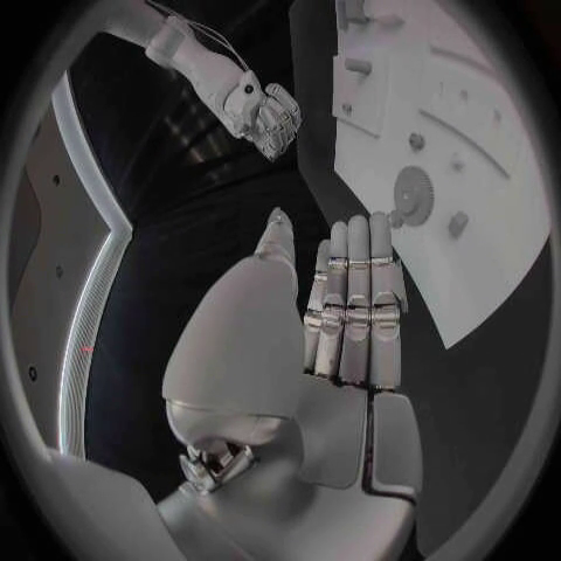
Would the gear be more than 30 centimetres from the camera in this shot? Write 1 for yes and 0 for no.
0

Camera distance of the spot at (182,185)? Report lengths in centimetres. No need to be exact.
Close to 118 centimetres.

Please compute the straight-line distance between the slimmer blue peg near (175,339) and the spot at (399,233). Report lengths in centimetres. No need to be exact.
I can't find the slimmer blue peg in this picture.

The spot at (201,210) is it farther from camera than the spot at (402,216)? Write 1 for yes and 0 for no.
1

